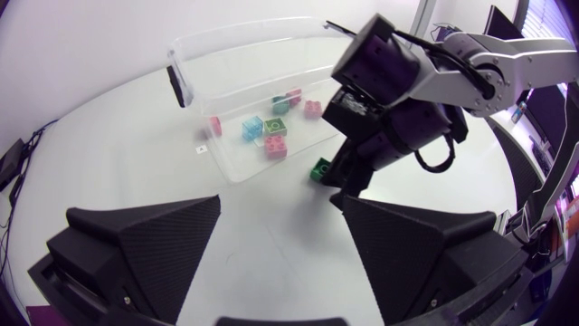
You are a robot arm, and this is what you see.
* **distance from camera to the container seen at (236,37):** 27.4 centimetres
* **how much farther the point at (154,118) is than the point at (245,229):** 12.0 centimetres
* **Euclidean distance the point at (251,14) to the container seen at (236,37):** 38.7 centimetres
